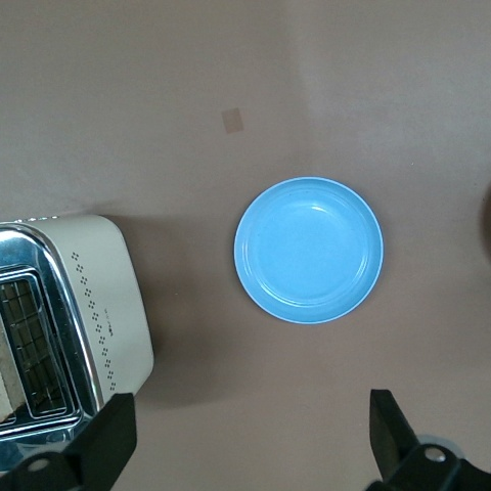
Suppose the toaster stays put and the gripper edges right from the camera's view. Does the gap between them shrink?
A) no
B) yes
A) no
To centre the toaster in a zoomed-in view, which direction should the view window pan, right or left?
A) left
B) right
A) left
